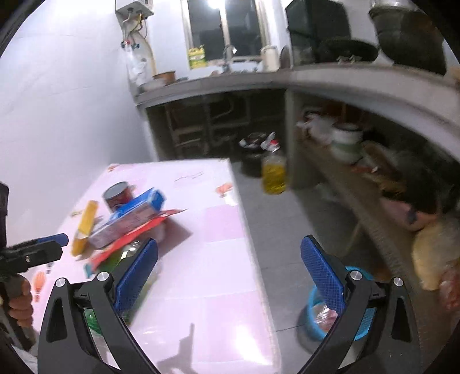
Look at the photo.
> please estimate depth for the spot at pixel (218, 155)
Roughly 1.70 m from the viewpoint.
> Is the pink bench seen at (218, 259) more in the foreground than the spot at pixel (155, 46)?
yes
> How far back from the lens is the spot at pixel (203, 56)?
The depth is 1.34 m.
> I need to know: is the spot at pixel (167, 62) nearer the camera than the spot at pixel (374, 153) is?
no
